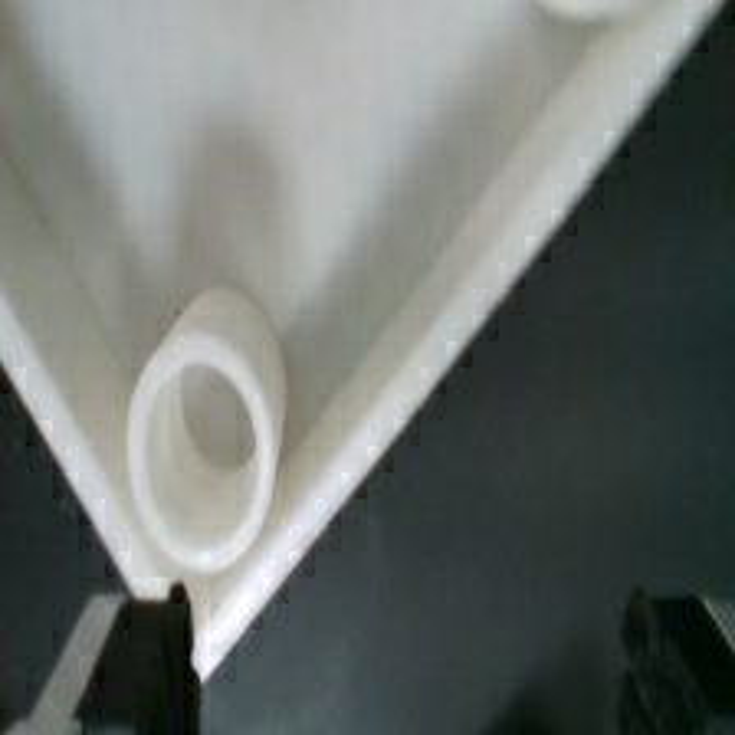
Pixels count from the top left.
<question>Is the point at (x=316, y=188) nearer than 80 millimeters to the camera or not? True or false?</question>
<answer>False.</answer>
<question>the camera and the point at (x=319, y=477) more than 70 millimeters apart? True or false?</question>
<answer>True.</answer>
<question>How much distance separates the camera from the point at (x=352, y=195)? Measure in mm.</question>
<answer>It's 137 millimeters away.</answer>
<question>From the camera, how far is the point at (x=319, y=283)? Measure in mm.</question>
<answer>Estimated at 141 millimeters.</answer>
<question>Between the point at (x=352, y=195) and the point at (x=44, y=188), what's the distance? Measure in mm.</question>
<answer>It comes to 78 millimeters.</answer>
